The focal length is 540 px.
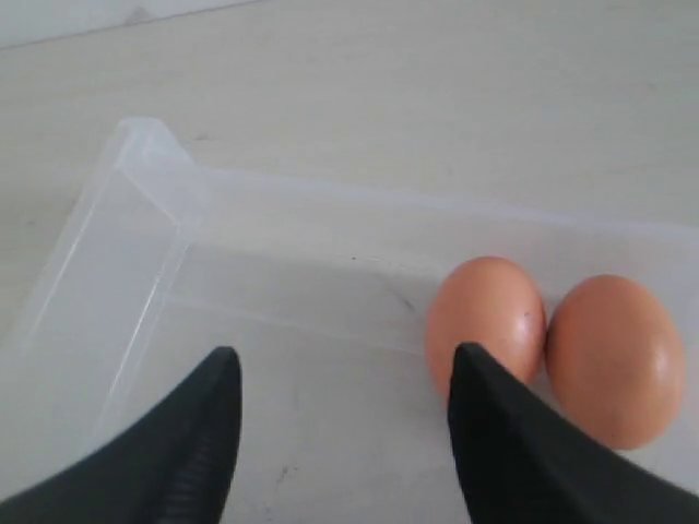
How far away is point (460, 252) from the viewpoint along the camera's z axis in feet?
0.83

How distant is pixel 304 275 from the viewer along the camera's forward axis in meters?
0.27

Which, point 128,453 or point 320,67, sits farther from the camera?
point 320,67

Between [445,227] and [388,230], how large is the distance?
0.03 meters

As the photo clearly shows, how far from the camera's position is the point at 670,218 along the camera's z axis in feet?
0.78

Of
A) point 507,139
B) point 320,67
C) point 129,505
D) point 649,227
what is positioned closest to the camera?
point 129,505

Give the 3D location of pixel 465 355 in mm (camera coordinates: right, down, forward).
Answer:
(24, 24, 111)

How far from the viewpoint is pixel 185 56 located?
0.36 metres

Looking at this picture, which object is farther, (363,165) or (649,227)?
(363,165)

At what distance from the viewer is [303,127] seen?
1.011 ft

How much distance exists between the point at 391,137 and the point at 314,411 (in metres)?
0.15

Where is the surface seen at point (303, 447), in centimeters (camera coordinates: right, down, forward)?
(-1.9, 8.8, 22.9)

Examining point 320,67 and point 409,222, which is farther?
point 320,67

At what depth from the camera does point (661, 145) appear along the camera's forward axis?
25.4cm

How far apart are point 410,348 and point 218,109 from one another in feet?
0.62

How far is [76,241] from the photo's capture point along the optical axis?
30.8 centimetres

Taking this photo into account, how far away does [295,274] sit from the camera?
267 millimetres

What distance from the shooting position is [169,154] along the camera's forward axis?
321 mm

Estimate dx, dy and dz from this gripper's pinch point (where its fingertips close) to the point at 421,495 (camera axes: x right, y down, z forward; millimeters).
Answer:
(29, 68, 91)

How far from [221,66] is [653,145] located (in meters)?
0.25

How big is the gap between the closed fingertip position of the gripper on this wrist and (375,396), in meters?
0.12

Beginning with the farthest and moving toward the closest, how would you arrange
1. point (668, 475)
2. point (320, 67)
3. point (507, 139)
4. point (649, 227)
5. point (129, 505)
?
point (320, 67) → point (507, 139) → point (649, 227) → point (668, 475) → point (129, 505)

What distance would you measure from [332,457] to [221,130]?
0.20m

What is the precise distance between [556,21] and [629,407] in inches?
8.66

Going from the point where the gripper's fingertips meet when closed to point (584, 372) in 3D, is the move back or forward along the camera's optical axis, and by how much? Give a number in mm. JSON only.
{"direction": "forward", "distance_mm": 60}

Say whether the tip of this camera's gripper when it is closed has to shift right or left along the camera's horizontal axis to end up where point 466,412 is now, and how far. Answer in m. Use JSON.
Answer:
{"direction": "right", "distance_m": 0.023}

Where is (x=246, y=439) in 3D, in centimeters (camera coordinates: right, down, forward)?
(-4.4, 8.7, 23.6)
